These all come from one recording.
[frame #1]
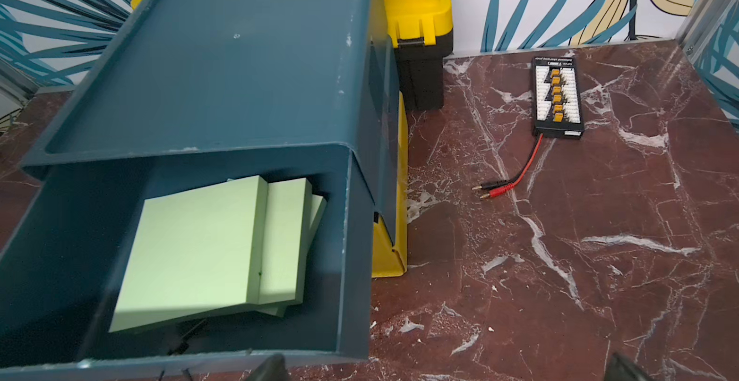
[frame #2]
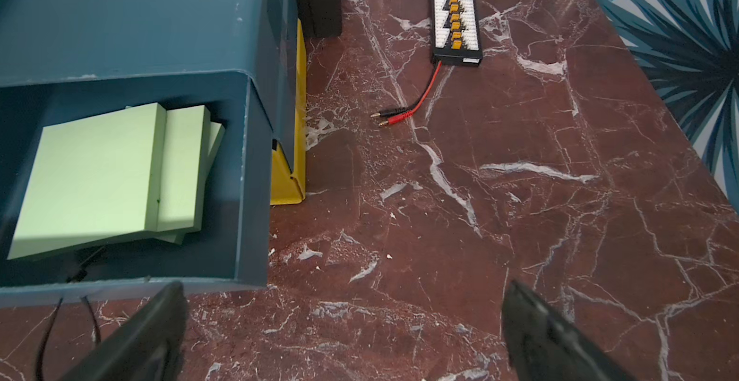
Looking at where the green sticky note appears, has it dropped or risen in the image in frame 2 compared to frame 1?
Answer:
Risen
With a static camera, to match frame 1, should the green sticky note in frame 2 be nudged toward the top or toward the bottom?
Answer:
Toward the bottom
